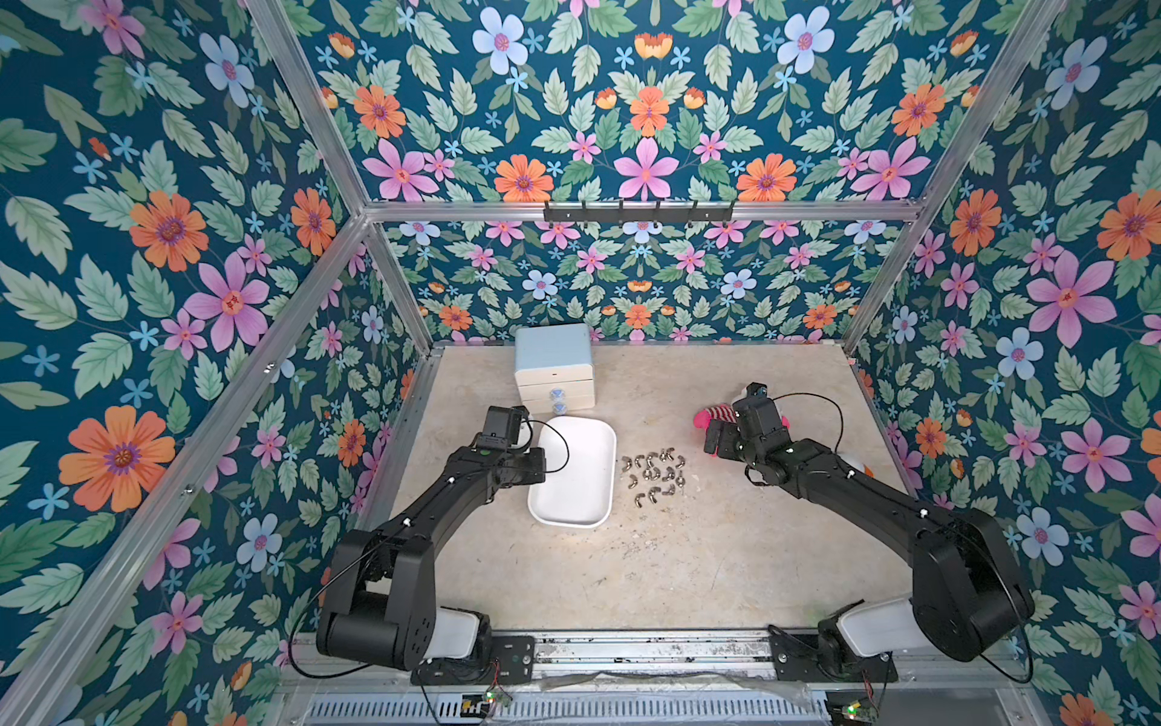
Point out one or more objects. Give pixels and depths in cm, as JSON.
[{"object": "black hook rail", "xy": [584, 214], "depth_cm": 93.9}]
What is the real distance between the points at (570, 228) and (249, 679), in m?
0.98
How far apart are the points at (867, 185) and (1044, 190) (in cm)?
29.0
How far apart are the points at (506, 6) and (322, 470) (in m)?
0.87
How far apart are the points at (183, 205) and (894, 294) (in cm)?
135.0
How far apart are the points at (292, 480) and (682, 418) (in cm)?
79.1
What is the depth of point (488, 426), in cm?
71.6
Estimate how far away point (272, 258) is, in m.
0.73
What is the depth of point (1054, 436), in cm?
69.4
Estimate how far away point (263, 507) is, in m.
0.72
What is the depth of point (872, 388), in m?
1.17
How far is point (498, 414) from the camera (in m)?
0.72
